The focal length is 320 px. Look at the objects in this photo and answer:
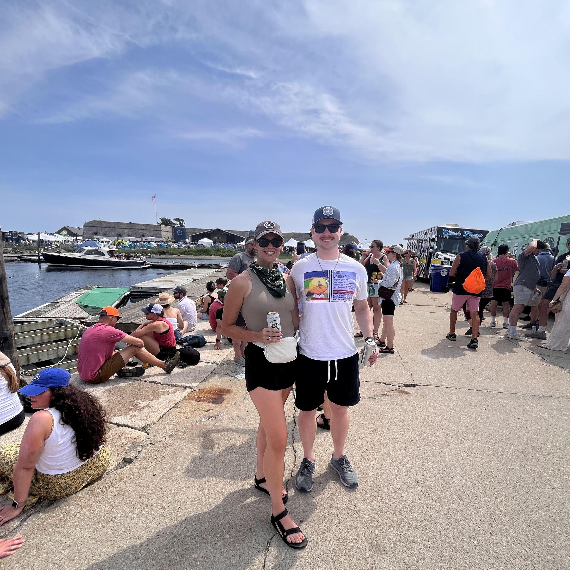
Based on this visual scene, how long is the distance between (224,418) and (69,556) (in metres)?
1.68

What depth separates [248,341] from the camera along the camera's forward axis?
2.07 metres

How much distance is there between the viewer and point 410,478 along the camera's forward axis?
2510 millimetres

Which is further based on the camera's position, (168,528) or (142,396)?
(142,396)

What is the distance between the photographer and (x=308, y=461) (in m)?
2.48

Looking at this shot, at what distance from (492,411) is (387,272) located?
2442mm

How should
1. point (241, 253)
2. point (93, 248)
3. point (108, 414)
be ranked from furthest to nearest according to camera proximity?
point (93, 248), point (241, 253), point (108, 414)

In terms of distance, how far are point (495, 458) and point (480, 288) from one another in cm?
369

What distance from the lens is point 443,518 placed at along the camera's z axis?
2133mm

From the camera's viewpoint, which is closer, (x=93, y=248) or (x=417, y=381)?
(x=417, y=381)

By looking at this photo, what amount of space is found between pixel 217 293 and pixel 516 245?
1074 cm

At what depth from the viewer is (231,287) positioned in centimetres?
197

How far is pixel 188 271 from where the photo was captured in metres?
27.5

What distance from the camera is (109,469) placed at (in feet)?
8.53

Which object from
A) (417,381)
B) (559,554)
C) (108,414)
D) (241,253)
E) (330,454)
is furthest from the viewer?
(241,253)

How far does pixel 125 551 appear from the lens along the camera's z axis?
1872 millimetres

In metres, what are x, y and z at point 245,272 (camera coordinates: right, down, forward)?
(-0.25, -0.08, 2.04)

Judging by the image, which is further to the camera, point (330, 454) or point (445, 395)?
point (445, 395)

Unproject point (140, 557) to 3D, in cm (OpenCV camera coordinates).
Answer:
(-83, 156, 184)

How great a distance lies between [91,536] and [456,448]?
2.90 metres

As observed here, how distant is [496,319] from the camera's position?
28.7 ft

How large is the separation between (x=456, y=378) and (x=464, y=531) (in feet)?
9.35

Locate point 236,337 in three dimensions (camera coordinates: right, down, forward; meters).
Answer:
(-0.30, 0.32, 1.97)
